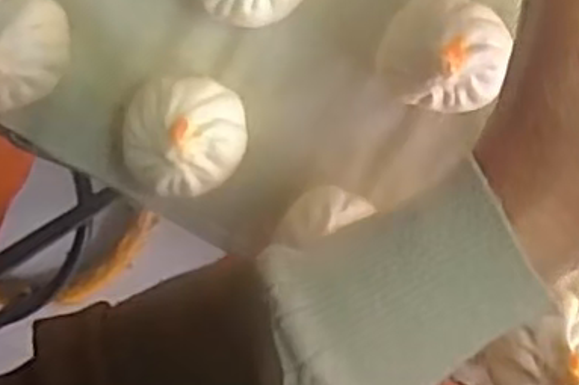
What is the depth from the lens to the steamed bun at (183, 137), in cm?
38.7
